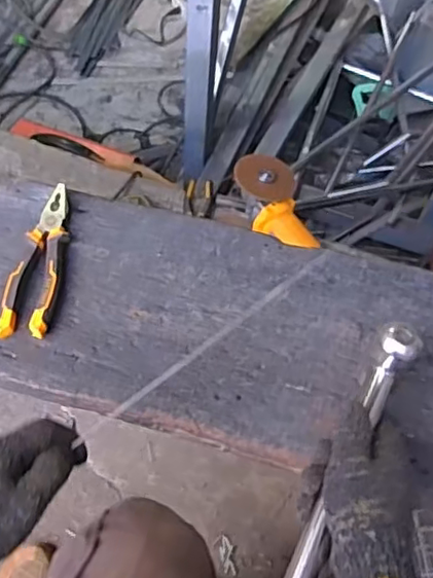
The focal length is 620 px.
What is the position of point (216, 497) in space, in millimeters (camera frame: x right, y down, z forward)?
(-4, 319, 964)

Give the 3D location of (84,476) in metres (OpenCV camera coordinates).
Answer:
(-0.207, 0.290, 0.954)

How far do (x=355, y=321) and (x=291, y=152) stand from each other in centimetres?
103.7

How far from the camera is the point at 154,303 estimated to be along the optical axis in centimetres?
66.4

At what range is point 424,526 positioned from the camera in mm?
929

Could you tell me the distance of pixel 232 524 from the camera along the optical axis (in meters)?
0.941

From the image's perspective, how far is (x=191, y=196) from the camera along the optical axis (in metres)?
1.108

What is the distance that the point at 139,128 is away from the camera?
1.740 m

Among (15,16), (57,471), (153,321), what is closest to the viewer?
(57,471)

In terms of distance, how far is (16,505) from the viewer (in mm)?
438

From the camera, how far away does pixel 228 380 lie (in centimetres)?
62.8

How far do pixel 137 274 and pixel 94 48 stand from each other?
145.0 centimetres

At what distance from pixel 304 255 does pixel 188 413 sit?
0.748ft

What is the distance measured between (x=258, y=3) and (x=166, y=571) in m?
1.943

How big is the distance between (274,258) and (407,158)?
814mm

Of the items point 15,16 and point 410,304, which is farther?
point 15,16

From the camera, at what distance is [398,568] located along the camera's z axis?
442 mm

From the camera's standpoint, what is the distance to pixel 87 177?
1140 millimetres

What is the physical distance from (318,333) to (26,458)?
32.6 cm

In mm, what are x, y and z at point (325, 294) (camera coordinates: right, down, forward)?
(116, 5, 680)

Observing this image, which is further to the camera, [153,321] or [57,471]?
[153,321]

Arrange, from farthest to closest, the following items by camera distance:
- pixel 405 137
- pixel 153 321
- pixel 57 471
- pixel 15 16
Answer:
pixel 15 16 → pixel 405 137 → pixel 153 321 → pixel 57 471

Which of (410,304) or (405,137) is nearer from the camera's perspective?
(410,304)
